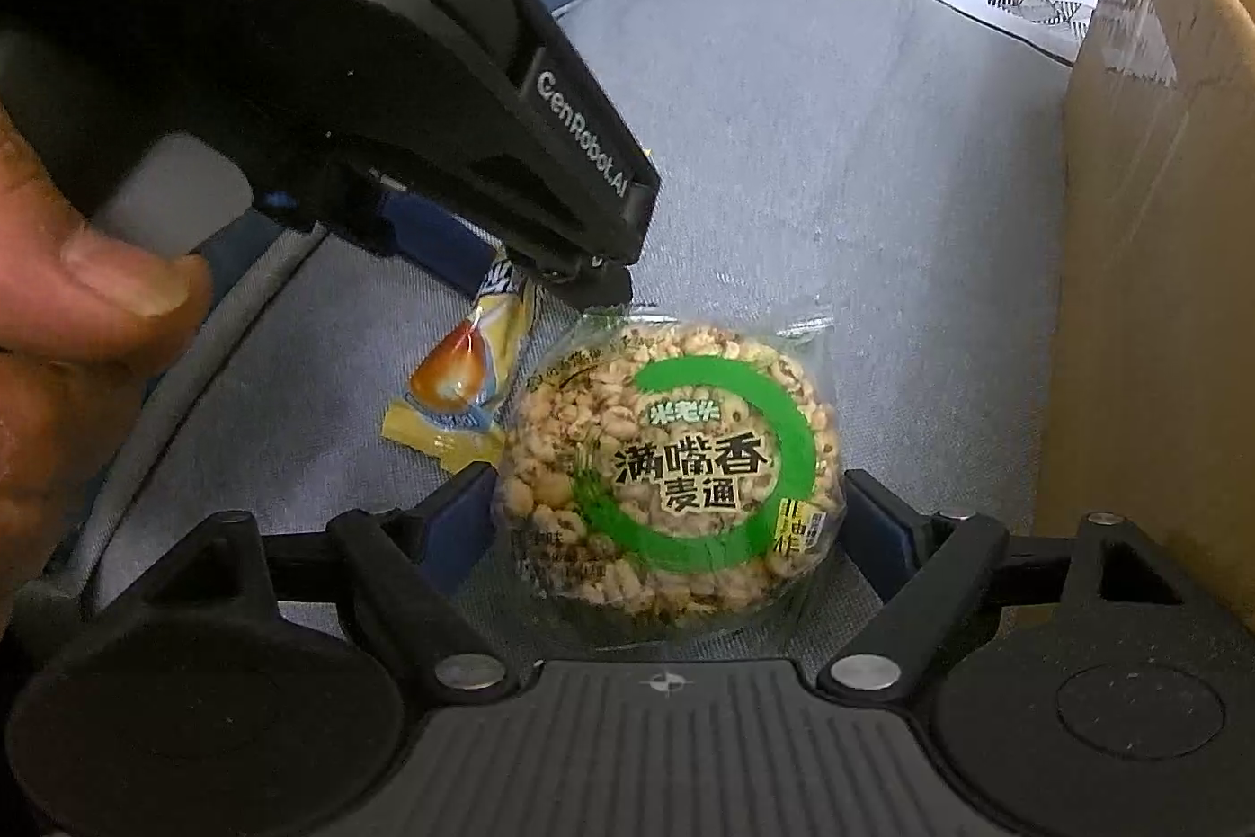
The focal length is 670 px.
Input: Jaw opening for the round snack?
Output: 6.2 cm
Input: Please report the distance between the lens and the round snack.
Output: 11.4 cm
